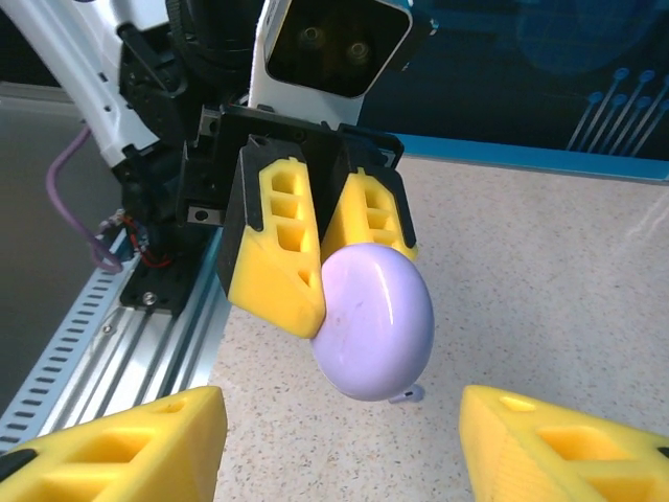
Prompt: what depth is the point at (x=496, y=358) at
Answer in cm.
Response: 42.8 centimeters

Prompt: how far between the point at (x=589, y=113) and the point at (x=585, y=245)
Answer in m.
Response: 0.253 meters

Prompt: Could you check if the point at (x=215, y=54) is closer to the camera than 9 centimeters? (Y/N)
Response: N

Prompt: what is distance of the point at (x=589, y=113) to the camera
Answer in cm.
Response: 65.4 centimeters

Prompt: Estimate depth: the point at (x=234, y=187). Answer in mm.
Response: 149 millimeters

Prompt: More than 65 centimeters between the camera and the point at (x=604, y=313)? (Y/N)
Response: N

